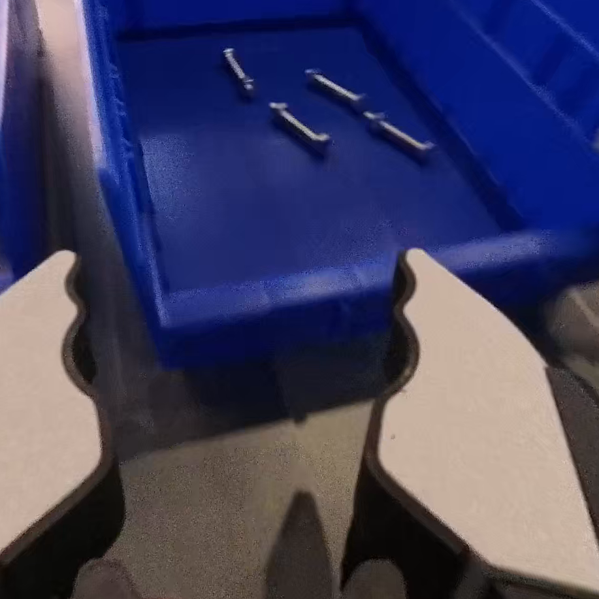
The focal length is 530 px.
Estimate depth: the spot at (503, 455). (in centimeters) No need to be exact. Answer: It's roughly 8 cm from the lens.
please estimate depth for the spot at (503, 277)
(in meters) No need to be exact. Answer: Maybe 0.20 m.
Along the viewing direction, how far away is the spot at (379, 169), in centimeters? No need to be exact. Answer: I'd say 29 cm.
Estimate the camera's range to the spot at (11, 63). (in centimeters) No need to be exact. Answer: Around 16 cm.
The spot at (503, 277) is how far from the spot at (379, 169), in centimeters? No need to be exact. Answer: I'd say 12 cm.
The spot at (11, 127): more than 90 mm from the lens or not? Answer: Yes
